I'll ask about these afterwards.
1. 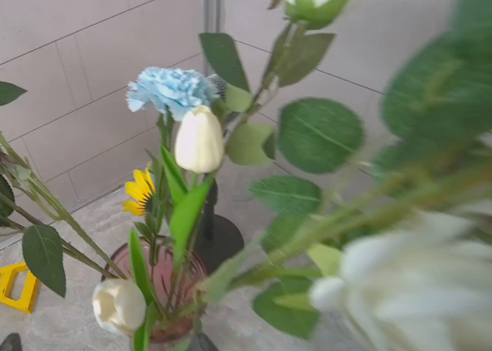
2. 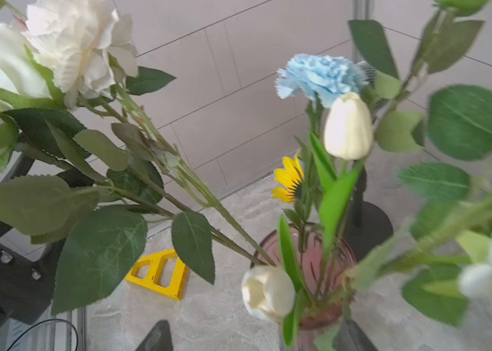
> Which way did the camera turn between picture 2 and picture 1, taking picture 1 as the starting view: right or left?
left
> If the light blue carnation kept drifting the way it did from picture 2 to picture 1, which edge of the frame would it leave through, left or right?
left
